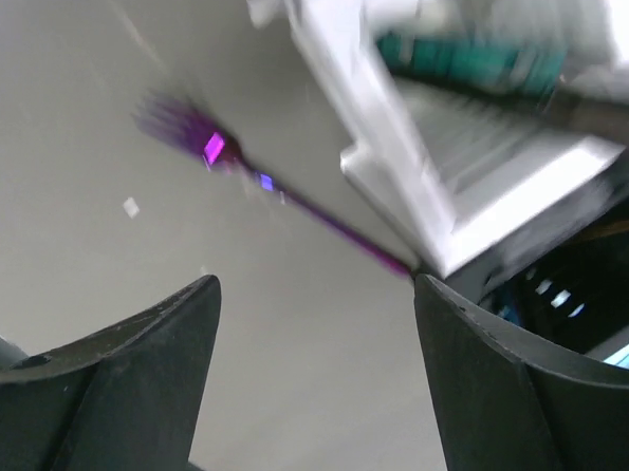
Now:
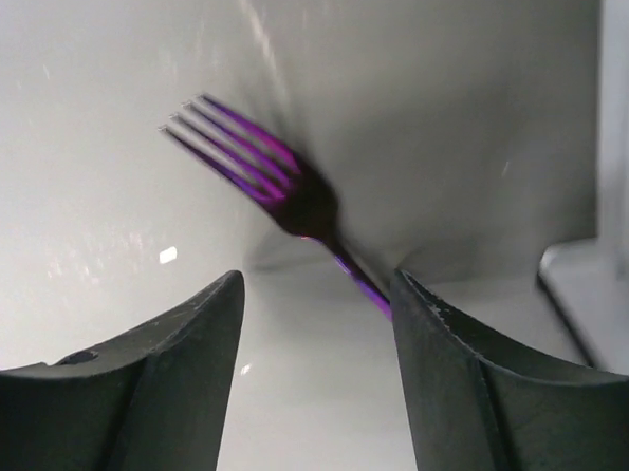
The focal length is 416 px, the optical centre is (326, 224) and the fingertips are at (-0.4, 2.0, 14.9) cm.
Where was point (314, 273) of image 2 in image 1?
[248, 196]
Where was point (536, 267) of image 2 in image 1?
[341, 168]
